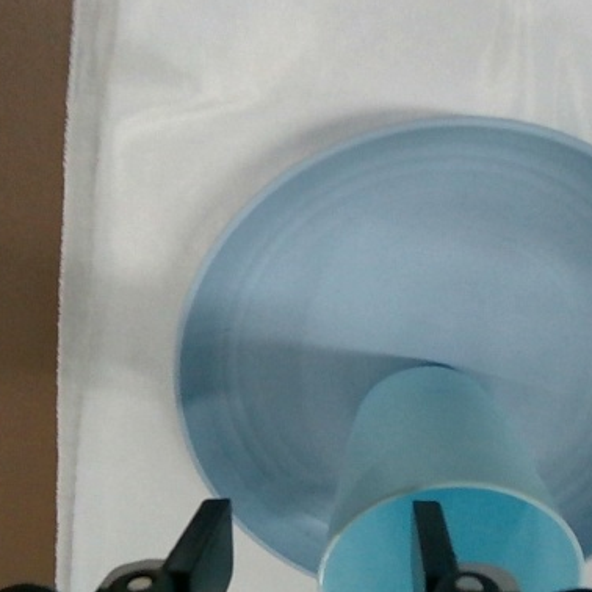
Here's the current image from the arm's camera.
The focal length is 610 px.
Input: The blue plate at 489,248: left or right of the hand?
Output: right
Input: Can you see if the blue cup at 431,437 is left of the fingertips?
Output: No.
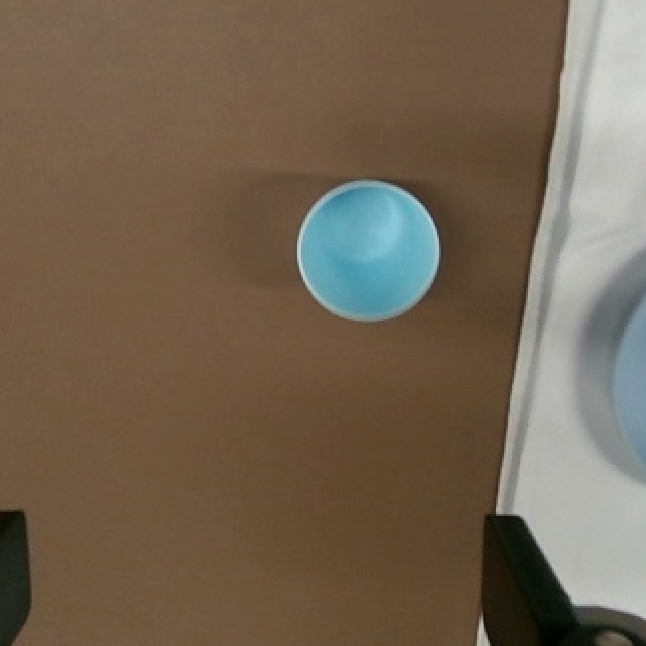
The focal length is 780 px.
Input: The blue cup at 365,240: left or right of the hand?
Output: right
